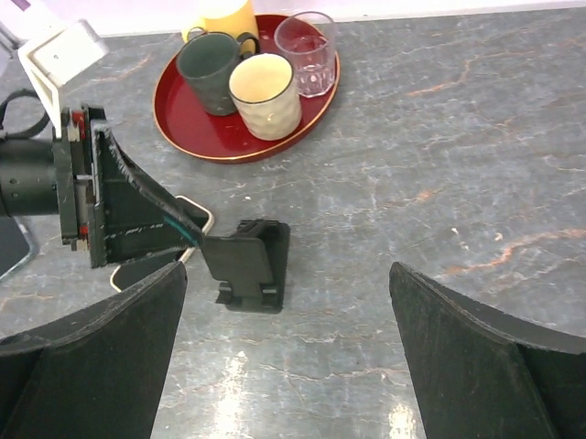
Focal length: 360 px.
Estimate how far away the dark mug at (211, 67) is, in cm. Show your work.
True size ≈ 10.1 cm
Edge pixels: (199, 100), (226, 33)
Size in the image = √((226 - 199)² + (100 - 33)²) = 72 px
Distance from the camera = focal length · true size / size in the image = 360 · 10.1 / 72 = 50.5 cm
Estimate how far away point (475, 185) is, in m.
0.44
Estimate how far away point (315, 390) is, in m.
0.38
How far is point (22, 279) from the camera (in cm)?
50.8
